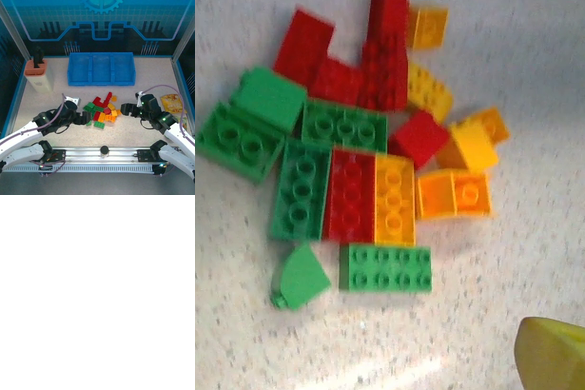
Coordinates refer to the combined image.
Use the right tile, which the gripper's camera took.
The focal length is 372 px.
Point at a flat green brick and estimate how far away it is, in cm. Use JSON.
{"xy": [385, 267], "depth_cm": 25.3}
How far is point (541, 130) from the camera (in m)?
0.360
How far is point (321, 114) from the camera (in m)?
0.257
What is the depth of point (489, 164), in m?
0.287
